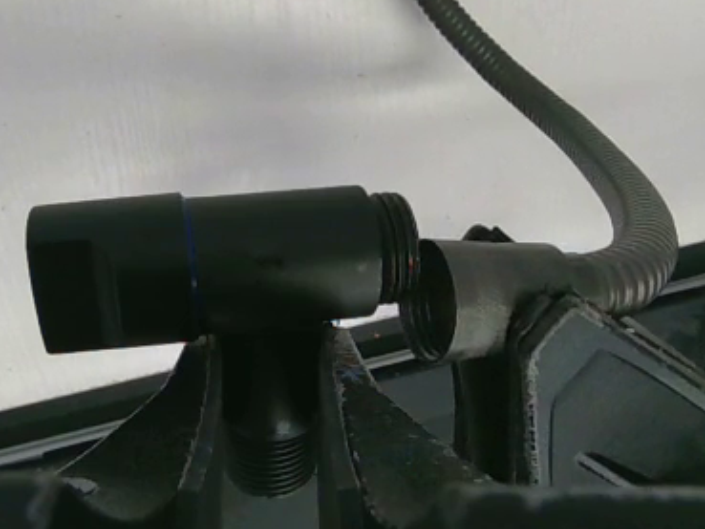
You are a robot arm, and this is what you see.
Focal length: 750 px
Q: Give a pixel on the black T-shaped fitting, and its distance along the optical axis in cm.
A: (226,272), 12.0 centimeters
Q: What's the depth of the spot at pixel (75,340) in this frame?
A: 11.9 centimeters
